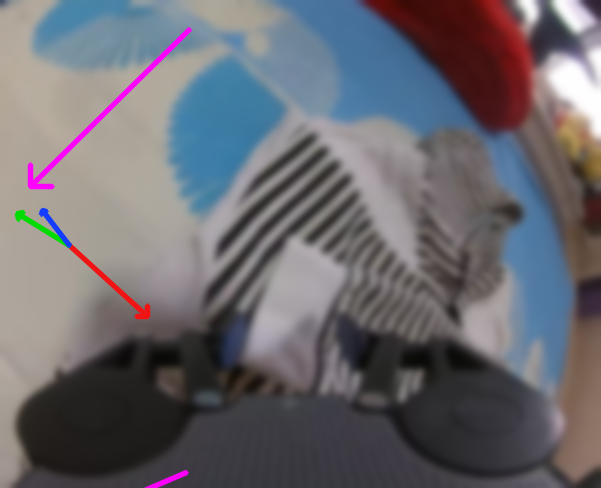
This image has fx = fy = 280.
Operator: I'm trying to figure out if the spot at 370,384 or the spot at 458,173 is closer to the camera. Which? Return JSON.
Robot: {"value": "spot at 370,384"}
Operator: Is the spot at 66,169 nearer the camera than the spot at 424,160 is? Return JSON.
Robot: {"value": true}
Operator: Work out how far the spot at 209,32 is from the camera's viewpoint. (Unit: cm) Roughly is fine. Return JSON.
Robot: {"value_cm": 24}
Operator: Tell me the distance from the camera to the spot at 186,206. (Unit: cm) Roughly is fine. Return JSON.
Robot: {"value_cm": 20}
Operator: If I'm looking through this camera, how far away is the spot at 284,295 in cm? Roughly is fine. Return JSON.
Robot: {"value_cm": 21}
